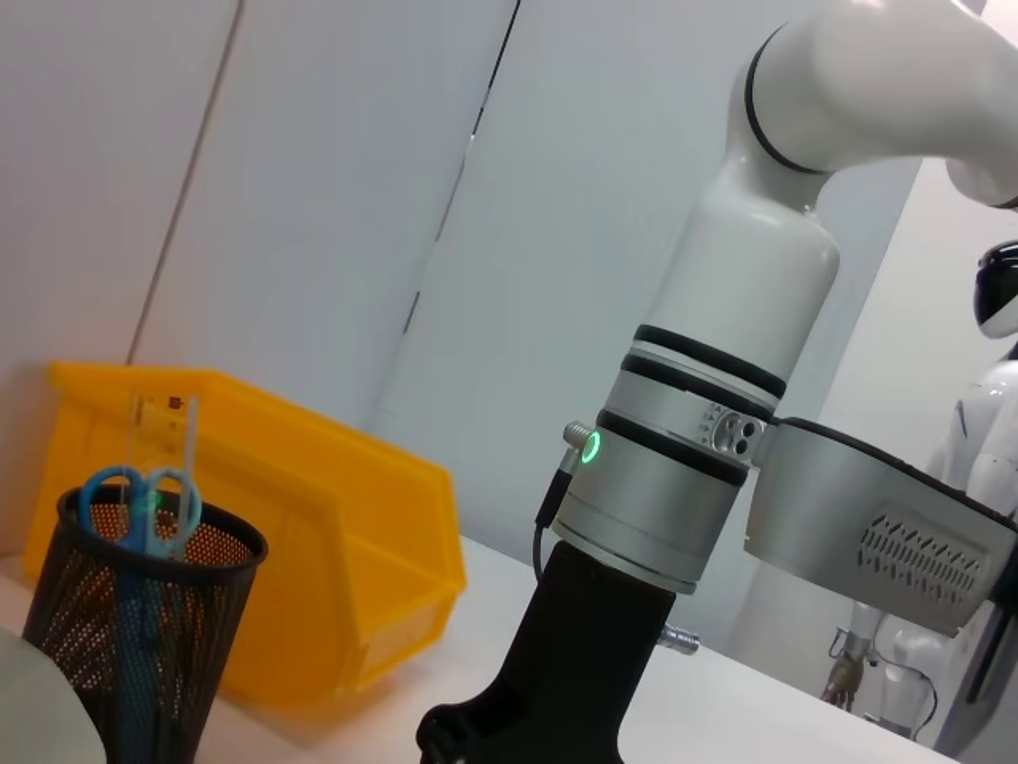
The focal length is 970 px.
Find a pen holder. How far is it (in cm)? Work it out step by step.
Pixel: (134, 637)
Edge pixels: (34, 598), (228, 652)
Size in pixels = sqrt((228 - 34)^2 + (652 - 598)^2) = 201 px
Physical size: about 7.5 cm
Depth = focal length * physical size / size in pixels = 970 * 7.5 / 201 = 36.2 cm
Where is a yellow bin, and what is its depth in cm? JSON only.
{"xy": [318, 526], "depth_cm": 46.5}
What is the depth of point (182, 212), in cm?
58.4
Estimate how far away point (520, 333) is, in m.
0.961
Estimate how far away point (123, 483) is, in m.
0.421
